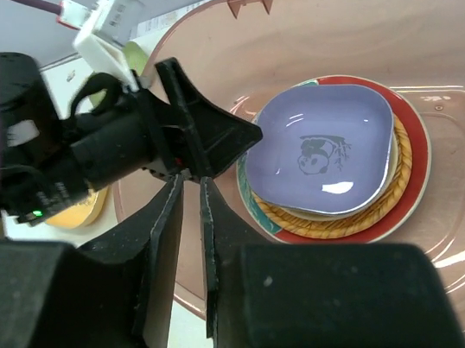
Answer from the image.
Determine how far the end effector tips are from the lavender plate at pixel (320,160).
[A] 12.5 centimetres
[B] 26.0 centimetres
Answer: [B] 26.0 centimetres
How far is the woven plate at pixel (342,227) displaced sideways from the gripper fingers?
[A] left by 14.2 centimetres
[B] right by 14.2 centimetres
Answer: [B] right by 14.2 centimetres
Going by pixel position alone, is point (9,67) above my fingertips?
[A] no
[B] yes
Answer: [B] yes
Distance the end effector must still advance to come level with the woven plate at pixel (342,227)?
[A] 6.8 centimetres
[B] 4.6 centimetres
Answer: [A] 6.8 centimetres
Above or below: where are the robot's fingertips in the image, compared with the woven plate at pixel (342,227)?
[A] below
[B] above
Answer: [B] above
